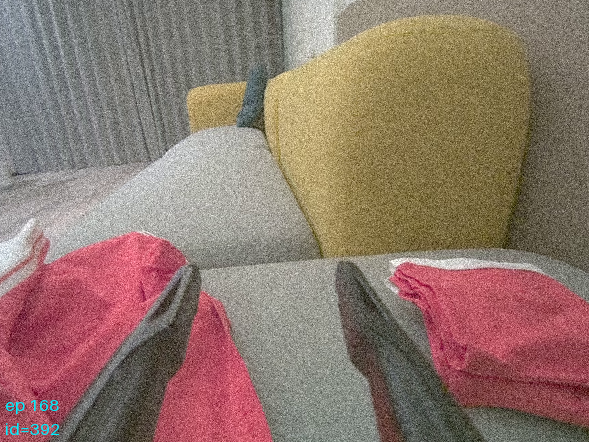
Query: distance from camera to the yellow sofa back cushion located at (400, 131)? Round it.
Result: I'd say 21 inches.
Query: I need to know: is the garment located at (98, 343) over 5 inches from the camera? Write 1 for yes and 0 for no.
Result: 1
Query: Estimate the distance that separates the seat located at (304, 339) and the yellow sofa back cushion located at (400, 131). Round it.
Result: About 14 inches, straight-line.
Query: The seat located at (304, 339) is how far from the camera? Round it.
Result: Approximately 12 inches.
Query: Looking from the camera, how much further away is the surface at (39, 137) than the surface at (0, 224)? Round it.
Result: Something like 60 inches.
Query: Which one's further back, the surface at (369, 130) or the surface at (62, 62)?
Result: The surface at (62, 62).
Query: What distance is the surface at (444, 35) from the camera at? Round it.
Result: Somewhere near 20 inches.
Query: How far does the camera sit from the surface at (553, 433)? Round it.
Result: The depth is 8 inches.
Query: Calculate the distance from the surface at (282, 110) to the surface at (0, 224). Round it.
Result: It's about 75 inches.
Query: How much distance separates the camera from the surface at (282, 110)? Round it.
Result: That's 52 inches.
